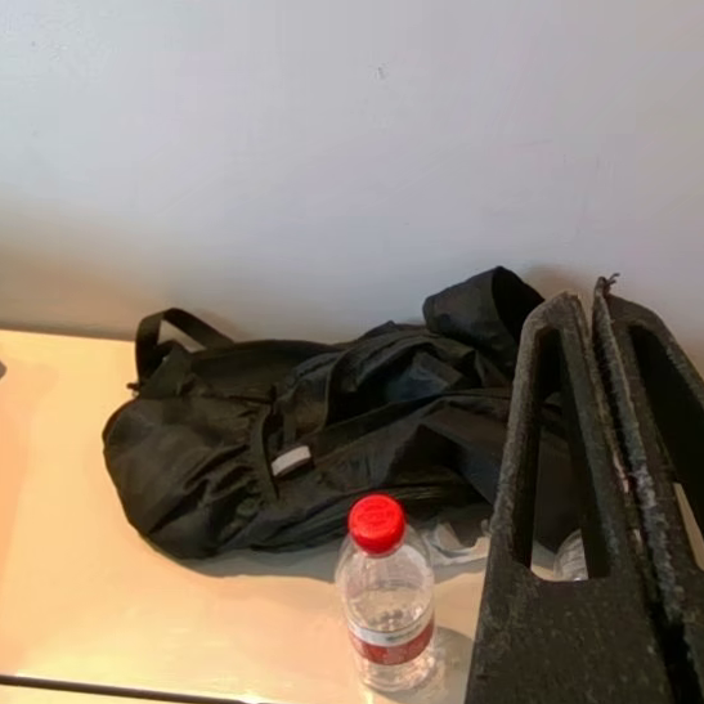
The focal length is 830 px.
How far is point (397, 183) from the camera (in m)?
0.664
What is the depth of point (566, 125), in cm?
61.1
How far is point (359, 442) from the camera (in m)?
0.633
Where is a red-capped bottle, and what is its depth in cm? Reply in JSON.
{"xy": [382, 577], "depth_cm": 49.4}
